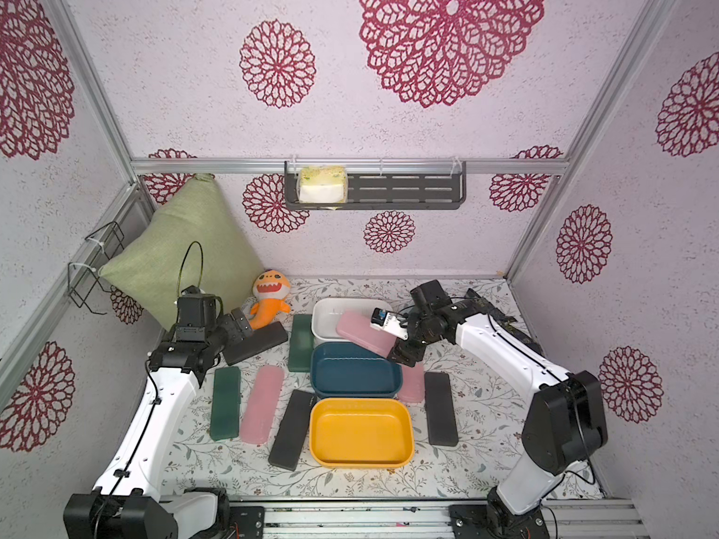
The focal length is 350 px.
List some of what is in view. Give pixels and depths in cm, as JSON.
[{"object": "yellow storage box", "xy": [378, 431], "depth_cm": 87.8}, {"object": "green pencil case by white box", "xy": [302, 342], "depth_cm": 105.5}]
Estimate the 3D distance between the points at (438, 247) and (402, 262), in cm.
13.4
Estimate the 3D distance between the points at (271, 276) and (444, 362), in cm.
59.6
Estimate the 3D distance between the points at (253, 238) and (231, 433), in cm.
62.1
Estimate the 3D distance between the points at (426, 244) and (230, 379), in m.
0.774
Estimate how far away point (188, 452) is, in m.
0.857
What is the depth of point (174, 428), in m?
0.487
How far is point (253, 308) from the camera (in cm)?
112.9
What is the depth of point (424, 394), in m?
0.948
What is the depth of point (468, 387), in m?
0.971
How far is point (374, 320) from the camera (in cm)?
78.9
